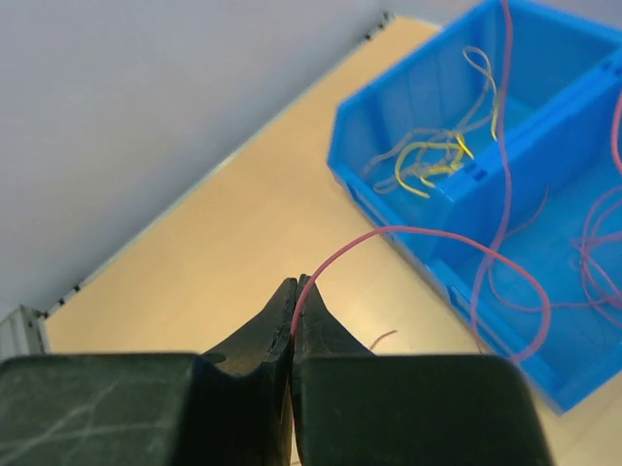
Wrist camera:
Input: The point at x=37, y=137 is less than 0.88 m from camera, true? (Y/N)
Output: Y
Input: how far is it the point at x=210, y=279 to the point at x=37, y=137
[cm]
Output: Somewhere around 26.3 cm.
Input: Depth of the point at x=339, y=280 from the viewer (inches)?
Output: I'd say 16.1 in.
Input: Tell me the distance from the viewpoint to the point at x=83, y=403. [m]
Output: Looks like 0.031 m.
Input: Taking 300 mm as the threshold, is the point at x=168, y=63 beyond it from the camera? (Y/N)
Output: Y
